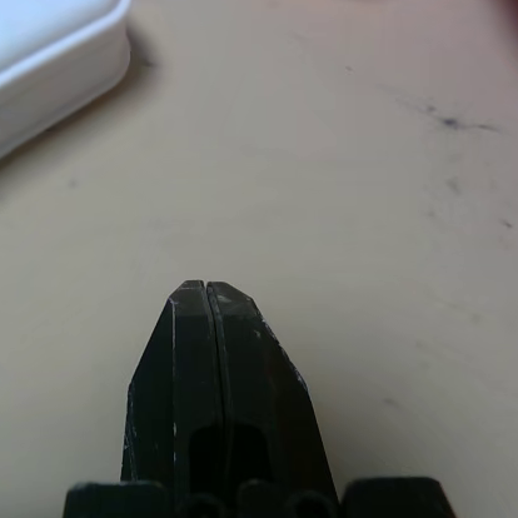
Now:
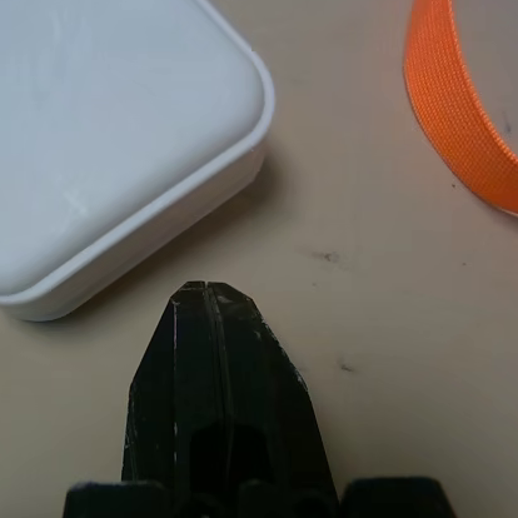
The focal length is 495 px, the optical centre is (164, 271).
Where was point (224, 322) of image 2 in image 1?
on the gripper
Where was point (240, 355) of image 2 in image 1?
on the gripper
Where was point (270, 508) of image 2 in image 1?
on the gripper
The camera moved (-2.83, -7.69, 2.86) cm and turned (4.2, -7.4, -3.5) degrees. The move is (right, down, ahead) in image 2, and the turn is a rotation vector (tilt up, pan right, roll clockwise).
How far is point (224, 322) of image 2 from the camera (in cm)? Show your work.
Match in image 1: it moves with the camera, so can't triangulate
Depth ~ 9.8 cm
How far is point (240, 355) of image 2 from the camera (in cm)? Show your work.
Match in image 1: it moves with the camera, so can't triangulate
Depth ~ 8.9 cm
